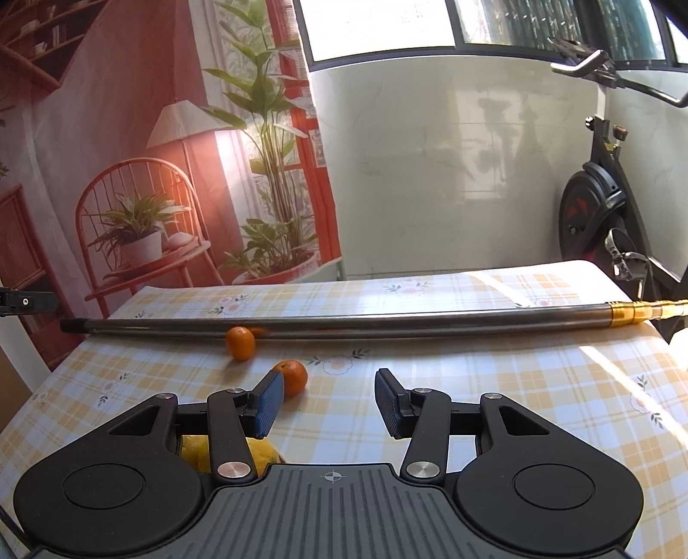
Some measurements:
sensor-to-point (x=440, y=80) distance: 102.5 cm
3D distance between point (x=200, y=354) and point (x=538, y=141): 145.9 cm
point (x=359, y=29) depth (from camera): 106.1 cm
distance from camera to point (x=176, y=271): 96.3 cm
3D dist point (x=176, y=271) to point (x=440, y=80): 124.6 cm
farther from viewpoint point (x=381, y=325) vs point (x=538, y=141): point (x=538, y=141)
